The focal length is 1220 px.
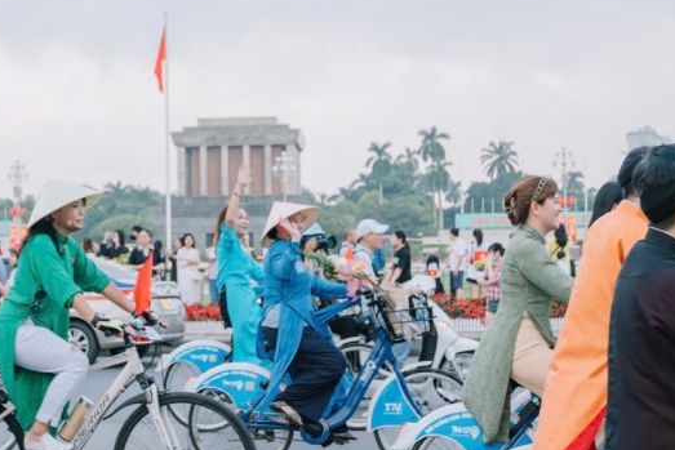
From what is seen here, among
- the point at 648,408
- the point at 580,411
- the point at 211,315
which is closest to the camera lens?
the point at 648,408

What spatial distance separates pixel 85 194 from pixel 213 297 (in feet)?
51.3

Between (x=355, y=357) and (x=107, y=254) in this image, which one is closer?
(x=355, y=357)

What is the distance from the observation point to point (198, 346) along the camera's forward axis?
8.35 metres

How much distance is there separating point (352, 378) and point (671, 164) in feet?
14.3

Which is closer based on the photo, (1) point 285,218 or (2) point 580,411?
(2) point 580,411

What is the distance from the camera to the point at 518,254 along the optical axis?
5322 millimetres

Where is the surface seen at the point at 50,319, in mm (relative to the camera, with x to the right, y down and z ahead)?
(-1361, 451, 5719)

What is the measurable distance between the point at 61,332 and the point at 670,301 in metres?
3.58

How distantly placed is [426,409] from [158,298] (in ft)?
29.8

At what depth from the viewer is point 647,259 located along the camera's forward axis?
9.95 ft

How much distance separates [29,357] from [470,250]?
18681 mm

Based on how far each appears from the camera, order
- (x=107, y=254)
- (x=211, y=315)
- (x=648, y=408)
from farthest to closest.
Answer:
(x=107, y=254), (x=211, y=315), (x=648, y=408)

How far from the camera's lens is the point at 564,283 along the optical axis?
17.0 feet

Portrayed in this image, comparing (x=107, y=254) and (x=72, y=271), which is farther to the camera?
(x=107, y=254)

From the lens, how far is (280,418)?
7078 mm

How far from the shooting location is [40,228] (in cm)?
572

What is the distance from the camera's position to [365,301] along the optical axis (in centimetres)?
726

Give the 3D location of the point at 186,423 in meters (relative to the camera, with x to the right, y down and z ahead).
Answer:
(-0.72, 0.95, 5.83)

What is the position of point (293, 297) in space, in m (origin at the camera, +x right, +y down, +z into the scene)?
(-0.26, 0.42, 7.16)

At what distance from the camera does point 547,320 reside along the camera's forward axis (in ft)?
17.5

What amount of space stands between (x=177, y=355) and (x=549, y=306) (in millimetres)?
3554

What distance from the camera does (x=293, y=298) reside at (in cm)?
715
